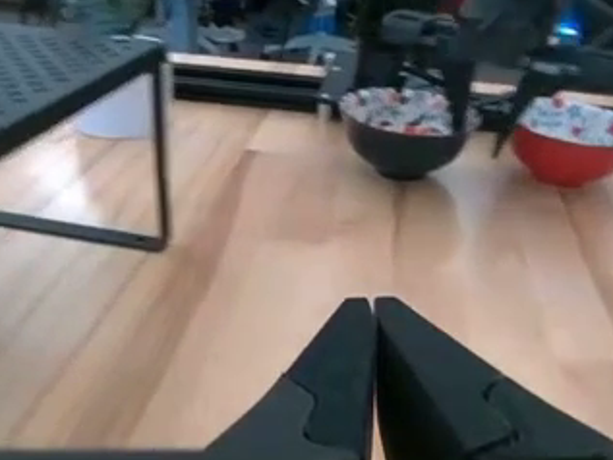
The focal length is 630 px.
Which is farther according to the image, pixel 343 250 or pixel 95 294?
pixel 343 250

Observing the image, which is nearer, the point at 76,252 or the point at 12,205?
the point at 76,252

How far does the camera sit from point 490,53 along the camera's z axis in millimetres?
428

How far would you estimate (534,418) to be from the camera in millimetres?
63

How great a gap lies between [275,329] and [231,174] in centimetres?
20.7

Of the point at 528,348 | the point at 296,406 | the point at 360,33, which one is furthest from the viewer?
the point at 360,33

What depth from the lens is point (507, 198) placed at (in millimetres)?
525

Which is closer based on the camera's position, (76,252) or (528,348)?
(528,348)

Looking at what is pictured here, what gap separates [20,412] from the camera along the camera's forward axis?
294mm

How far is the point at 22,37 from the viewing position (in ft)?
1.139

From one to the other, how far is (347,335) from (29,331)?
302 millimetres

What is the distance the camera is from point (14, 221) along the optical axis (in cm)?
44.2

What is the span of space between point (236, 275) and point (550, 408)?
1.124 ft

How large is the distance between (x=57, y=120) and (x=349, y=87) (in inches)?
17.03

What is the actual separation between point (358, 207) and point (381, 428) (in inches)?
15.82

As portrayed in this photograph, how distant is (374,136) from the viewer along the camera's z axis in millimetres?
504

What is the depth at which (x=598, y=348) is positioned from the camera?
0.357m

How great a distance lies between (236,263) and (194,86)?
1.110 feet

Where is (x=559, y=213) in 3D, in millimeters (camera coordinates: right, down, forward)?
(206, -14, 505)

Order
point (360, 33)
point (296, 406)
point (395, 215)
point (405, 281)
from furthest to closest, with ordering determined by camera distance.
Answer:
point (360, 33) > point (395, 215) > point (405, 281) > point (296, 406)

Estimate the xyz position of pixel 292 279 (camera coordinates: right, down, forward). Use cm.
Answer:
(-0.8, 3.1, 40.0)

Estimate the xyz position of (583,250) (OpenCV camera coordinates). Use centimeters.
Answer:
(20.2, 1.5, 45.4)

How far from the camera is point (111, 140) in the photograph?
577 millimetres
